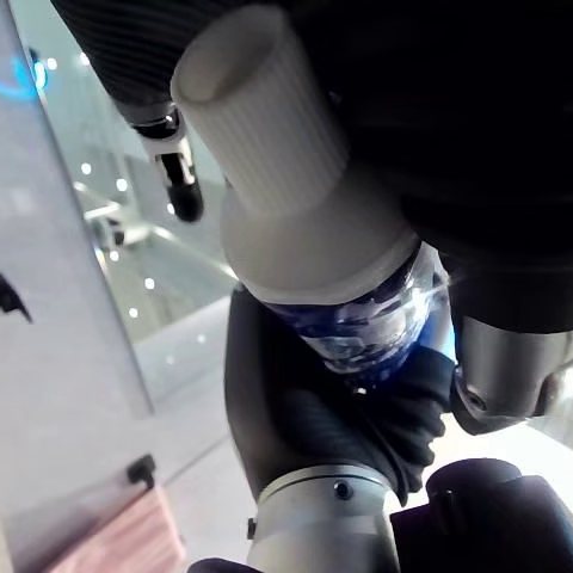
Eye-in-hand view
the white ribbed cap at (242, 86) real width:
2.1 centimeters
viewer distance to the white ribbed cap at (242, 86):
5.4 centimeters
